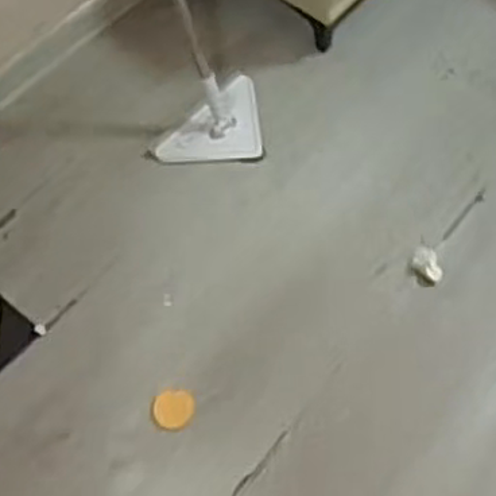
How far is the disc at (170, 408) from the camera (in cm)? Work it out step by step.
Edges: (150, 410), (195, 410)
Real size ≈ 6.6 cm
Size in pixels = 195 − 150 = 45 px
Focal length ≈ 860 px
Distance from the camera = focal length × real size / size in pixels = 860 × 6.6 / 45 = 126.1 cm
